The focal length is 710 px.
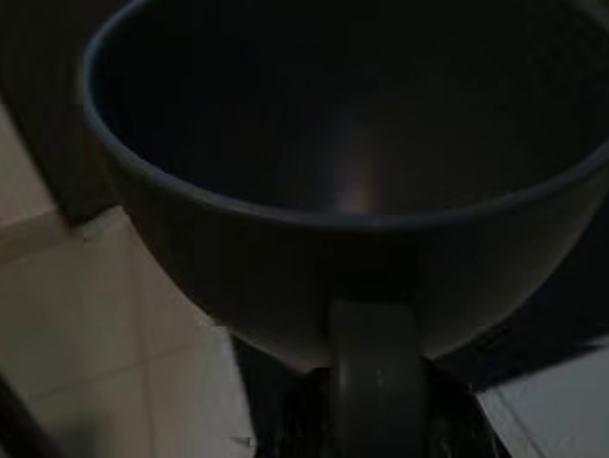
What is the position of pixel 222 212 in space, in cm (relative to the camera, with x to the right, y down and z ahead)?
(-1.0, -0.2, 9.1)

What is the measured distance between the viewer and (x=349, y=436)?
0.081m

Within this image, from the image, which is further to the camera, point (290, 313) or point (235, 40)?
point (235, 40)

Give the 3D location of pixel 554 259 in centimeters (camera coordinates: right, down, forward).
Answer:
(3.8, 0.5, 10.7)

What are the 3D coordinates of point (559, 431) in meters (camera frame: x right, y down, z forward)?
(0.359, 0.284, 0.975)

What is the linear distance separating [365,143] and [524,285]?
0.074m

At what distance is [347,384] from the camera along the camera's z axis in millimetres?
83

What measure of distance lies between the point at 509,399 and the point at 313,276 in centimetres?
102.3

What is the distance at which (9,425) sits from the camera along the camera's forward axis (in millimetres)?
888

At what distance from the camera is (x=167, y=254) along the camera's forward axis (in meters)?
0.111

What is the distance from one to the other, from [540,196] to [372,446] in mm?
38

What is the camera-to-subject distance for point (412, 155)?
0.169m

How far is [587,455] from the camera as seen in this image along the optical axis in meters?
0.935

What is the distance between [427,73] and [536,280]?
0.068 meters

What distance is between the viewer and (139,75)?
14.0 centimetres

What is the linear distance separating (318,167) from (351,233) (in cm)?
8.7

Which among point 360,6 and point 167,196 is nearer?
point 167,196

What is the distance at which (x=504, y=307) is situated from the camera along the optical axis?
11.1 cm

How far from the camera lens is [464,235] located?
0.293 feet
